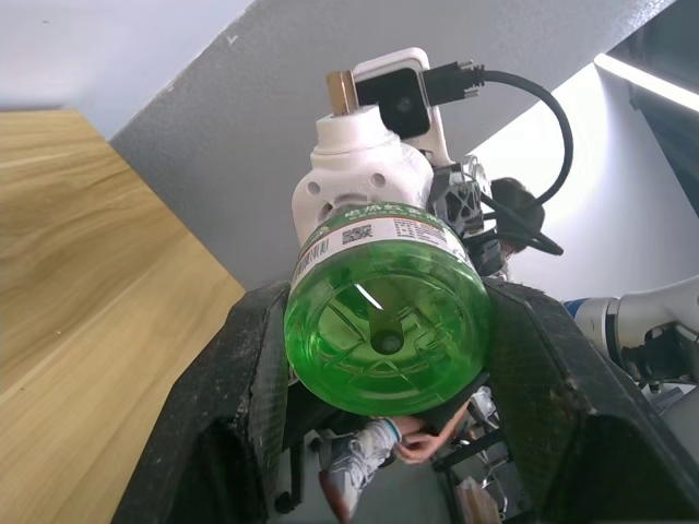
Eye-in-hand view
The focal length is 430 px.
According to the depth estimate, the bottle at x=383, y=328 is 0.092 metres from the camera.
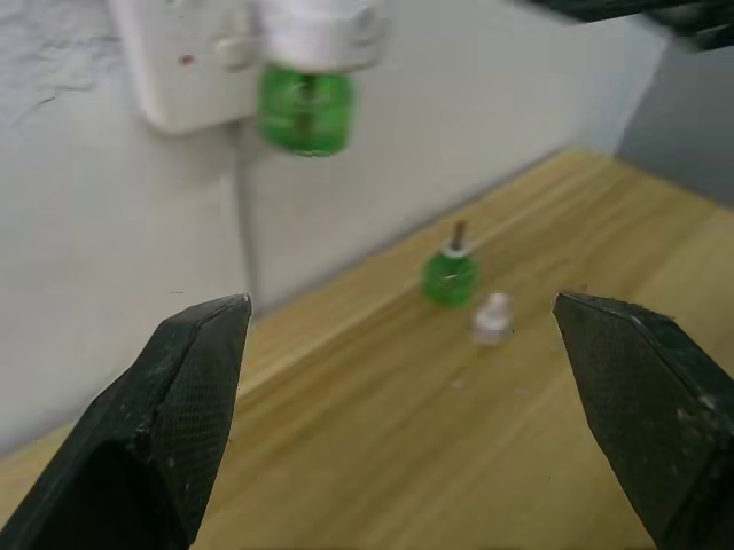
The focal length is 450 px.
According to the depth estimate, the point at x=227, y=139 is 0.263 metres from the camera.
